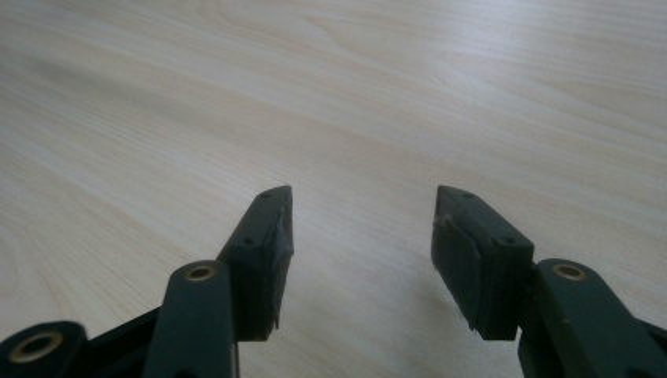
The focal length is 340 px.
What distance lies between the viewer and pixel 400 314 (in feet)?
0.40

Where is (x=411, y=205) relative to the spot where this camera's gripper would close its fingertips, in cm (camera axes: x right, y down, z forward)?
(2.3, 0.0, 2.8)

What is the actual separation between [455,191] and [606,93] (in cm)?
11.9

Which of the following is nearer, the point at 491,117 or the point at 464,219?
the point at 464,219

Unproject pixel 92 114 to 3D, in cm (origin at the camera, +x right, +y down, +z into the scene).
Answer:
(-13.9, -4.3, 19.5)

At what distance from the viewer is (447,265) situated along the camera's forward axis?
89mm

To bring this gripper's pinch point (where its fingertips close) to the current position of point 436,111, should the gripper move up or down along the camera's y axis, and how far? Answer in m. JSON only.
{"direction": "up", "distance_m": 0.044}

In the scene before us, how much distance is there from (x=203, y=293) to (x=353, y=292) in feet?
0.25

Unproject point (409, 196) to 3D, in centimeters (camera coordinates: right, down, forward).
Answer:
(3.2, 0.3, 14.2)

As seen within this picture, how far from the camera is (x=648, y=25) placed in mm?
171

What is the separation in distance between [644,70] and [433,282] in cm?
14.4

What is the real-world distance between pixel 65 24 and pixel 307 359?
0.29 m

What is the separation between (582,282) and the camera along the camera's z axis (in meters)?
0.06

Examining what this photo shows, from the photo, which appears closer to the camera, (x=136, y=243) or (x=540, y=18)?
(x=136, y=243)

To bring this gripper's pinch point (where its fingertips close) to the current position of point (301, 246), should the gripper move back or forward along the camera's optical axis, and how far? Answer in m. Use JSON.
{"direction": "forward", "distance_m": 0.025}

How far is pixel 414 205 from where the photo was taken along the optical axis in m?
0.14

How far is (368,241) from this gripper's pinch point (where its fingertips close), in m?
0.03

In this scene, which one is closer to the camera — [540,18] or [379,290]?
[379,290]

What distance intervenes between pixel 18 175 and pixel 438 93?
0.725 ft

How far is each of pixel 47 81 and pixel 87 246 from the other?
135 mm

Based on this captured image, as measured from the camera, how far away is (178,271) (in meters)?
0.07

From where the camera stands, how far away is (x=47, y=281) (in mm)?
145

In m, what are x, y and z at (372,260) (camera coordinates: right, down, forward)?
(0.015, 0.028, 0.131)

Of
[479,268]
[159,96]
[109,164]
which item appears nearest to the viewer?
[479,268]

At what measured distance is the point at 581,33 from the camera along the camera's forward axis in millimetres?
175

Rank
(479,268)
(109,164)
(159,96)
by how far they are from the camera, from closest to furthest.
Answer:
(479,268), (109,164), (159,96)

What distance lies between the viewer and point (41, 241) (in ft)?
0.51
